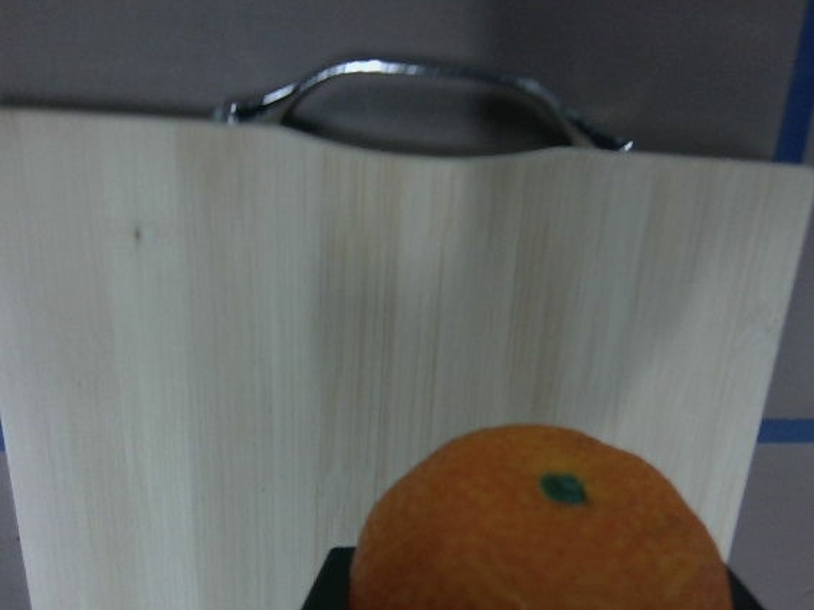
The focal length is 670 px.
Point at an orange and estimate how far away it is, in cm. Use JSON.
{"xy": [532, 554], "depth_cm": 11.2}
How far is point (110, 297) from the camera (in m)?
0.203
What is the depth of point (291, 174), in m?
0.198
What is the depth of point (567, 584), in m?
0.107
